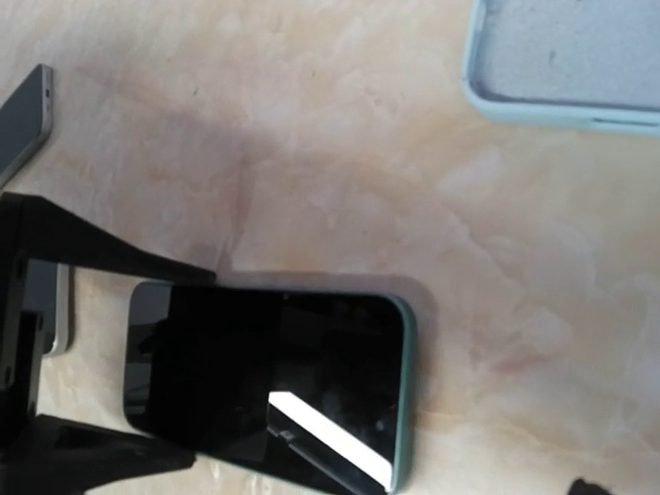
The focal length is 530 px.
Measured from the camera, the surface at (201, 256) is 9 inches away.
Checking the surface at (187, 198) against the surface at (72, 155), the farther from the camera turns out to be the surface at (72, 155).
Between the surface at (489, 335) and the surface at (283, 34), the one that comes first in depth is the surface at (489, 335).
